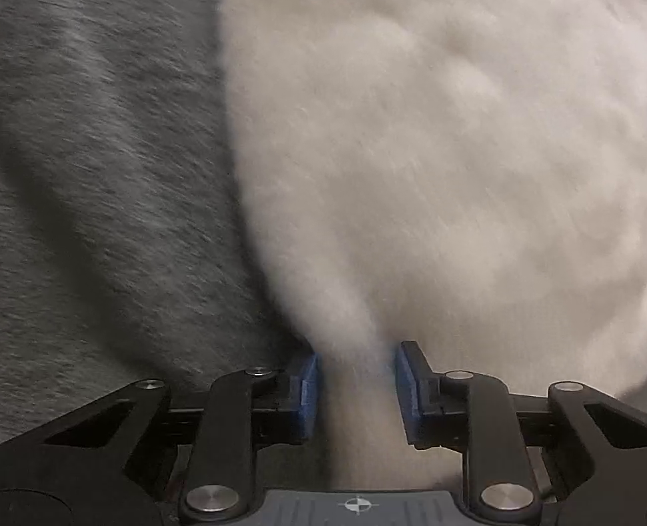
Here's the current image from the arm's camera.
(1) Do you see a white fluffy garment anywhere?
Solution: Yes
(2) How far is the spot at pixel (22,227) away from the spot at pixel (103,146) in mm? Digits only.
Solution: 31
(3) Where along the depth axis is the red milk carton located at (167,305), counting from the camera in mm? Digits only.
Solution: No red milk carton visible
